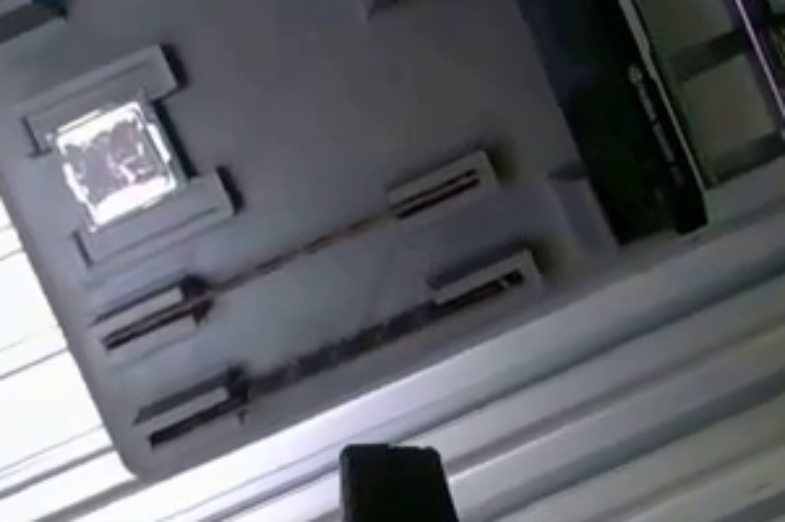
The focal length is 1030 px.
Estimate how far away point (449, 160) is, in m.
0.36
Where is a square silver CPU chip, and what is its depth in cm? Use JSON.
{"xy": [118, 155], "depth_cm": 34.9}
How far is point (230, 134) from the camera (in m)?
0.36
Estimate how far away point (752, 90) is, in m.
0.37
